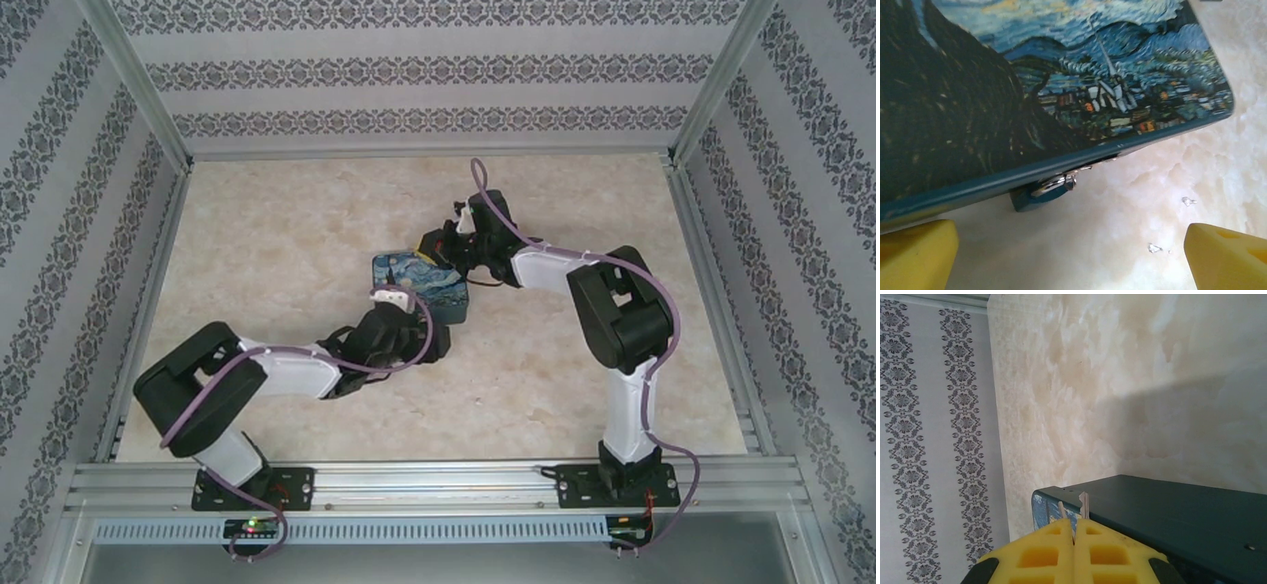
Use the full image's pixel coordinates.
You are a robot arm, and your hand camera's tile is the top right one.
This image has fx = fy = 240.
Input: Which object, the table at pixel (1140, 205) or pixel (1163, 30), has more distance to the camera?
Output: the table at pixel (1140, 205)
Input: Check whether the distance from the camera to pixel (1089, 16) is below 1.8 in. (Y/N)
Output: N
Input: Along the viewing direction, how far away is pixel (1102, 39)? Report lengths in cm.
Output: 8.4 cm
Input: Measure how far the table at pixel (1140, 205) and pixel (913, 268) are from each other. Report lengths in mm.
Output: 133 mm
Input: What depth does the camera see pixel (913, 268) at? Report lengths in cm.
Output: 6.9 cm
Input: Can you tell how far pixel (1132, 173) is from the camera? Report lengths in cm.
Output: 16.9 cm
